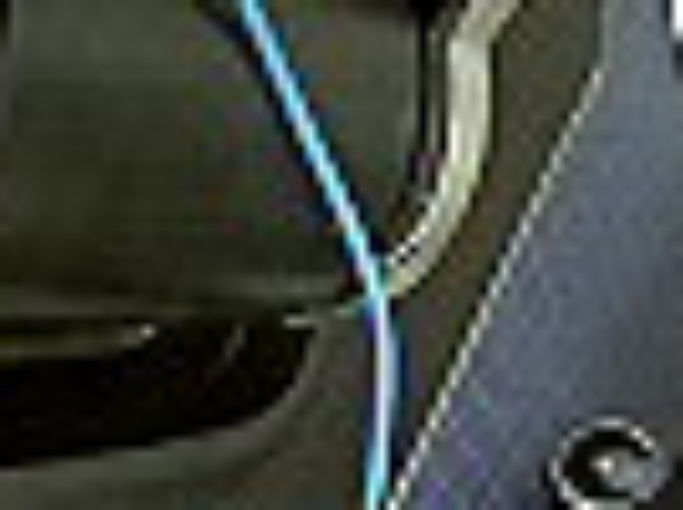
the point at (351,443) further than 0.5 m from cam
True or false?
false
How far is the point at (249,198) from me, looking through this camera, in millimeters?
About 202 mm.
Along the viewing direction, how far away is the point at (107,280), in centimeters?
The camera is 19.2 cm from the point at (107,280).
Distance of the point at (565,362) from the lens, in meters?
About 1.285 m from the camera.
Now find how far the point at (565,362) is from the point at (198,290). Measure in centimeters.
roughly 112.7 cm
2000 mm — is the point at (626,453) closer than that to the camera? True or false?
true
